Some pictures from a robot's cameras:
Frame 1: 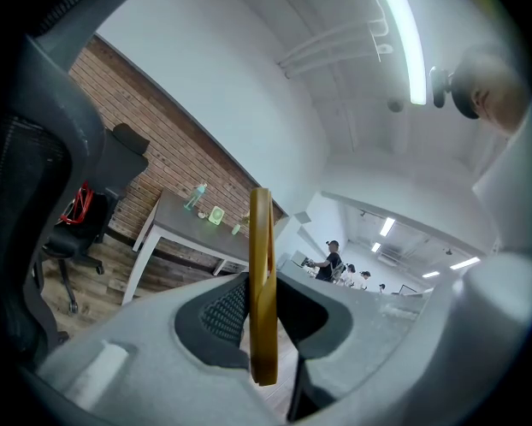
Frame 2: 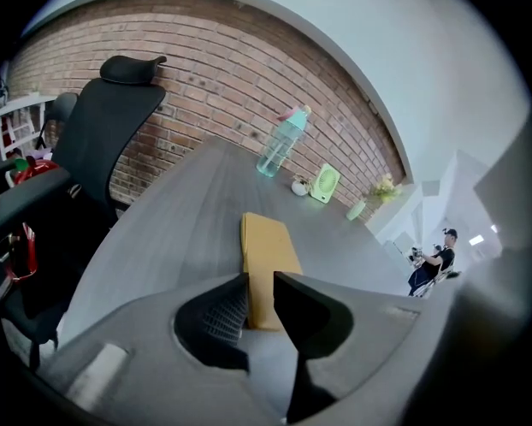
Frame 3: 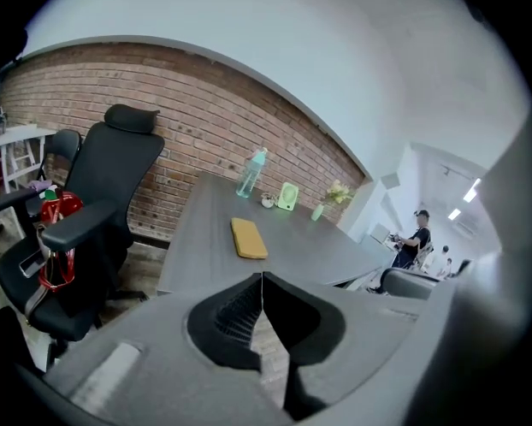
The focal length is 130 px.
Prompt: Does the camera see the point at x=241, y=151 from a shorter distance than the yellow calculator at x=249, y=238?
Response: Nope.

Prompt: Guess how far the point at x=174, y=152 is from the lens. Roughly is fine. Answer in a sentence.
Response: The camera's distance to the point at x=174, y=152 comes out to 0.7 metres.

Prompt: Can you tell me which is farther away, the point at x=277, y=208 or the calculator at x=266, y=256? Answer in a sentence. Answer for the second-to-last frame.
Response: Of the point at x=277, y=208 and the calculator at x=266, y=256, the camera is farther from the point at x=277, y=208.

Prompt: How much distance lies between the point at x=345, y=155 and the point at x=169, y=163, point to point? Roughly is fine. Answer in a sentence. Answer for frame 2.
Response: Measured in 3D, the distance from the point at x=345, y=155 to the point at x=169, y=163 is 1.1 metres.

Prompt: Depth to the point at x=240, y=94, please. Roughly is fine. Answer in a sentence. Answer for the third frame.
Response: Along the camera's viewing axis, the point at x=240, y=94 is 0.6 metres out.

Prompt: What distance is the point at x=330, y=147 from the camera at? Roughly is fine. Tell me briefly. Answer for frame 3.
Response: The camera depth at the point at x=330, y=147 is 1.0 metres.

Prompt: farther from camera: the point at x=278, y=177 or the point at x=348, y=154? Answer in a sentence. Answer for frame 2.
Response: Between the point at x=278, y=177 and the point at x=348, y=154, the one lying at greater depth is the point at x=348, y=154.

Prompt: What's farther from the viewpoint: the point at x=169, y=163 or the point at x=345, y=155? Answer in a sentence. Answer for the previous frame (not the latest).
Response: Between the point at x=169, y=163 and the point at x=345, y=155, the object deeper in the scene is the point at x=345, y=155.

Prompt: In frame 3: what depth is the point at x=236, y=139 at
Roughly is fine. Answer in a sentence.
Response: Seen from the camera, the point at x=236, y=139 lies at a depth of 0.8 metres.

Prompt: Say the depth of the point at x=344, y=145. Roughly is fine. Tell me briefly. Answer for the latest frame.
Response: The depth of the point at x=344, y=145 is 1.0 metres.

